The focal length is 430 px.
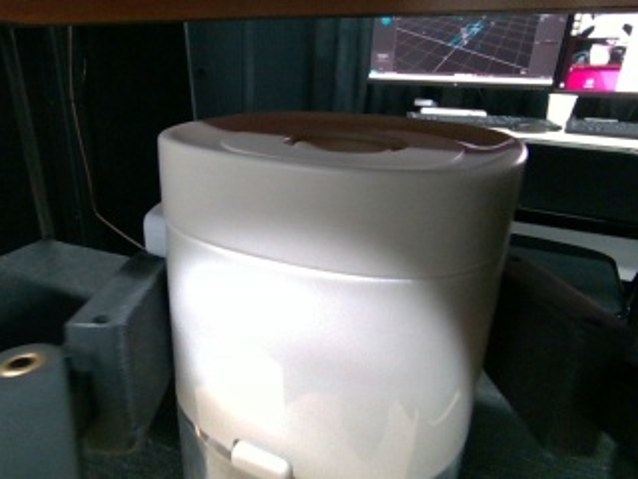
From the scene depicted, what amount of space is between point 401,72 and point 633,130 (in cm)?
68.2

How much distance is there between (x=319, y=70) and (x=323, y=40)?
0.384ft

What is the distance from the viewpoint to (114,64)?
1120 mm

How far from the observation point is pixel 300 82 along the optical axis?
70.17 inches

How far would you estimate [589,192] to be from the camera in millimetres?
907

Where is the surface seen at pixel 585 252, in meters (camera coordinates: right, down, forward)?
(0.721, 0.035, 1.230)

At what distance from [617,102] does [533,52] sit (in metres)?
0.289

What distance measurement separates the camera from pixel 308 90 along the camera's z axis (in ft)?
6.084

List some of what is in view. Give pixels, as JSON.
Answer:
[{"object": "white cylindrical canister", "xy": [343, 248]}]

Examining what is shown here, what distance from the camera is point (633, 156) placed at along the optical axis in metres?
0.857

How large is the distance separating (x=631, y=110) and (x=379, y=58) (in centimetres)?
77.7

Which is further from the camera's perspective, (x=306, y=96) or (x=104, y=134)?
(x=306, y=96)

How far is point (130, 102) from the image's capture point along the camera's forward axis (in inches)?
45.34

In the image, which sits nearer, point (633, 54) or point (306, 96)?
point (633, 54)

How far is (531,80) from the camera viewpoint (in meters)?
1.411

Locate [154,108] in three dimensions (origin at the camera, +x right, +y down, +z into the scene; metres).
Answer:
(-0.449, -0.356, 1.148)

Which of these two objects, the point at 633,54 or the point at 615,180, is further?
the point at 633,54

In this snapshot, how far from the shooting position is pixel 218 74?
122.6cm
